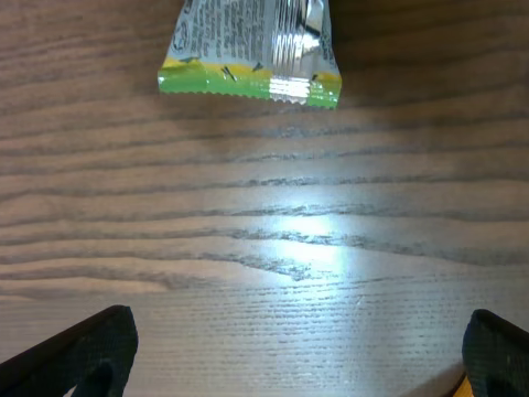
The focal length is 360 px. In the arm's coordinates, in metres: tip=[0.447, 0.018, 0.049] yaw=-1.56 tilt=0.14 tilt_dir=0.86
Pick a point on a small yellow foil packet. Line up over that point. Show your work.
Small yellow foil packet: pixel (251, 50)
Spot straight below the gripper: (309, 232)
Offset right in the image ≈ -0.017 m
Offset up in the image ≈ 0.069 m
Image right, in the arm's axes = (cos(yaw), sin(yaw)) = (cos(-1.56), sin(-1.56)) = (0.011, -1.000)
Image up, in the arm's axes = (-sin(yaw), cos(yaw)) = (1.000, 0.011)
Move = offset right * image right + offset up * image up = -0.017 * (0.011, -1.000) + 0.069 * (1.000, 0.011) = (0.069, 0.018) m
Goal = tip + move = (0.447, 0.018) + (0.069, 0.018) = (0.516, 0.036) m
Length of the move = sqrt(0.069^2 + 0.018^2) = 0.071 m
Lined up before the move (within 0.02 m)? 0.071 >= 0.02, so no
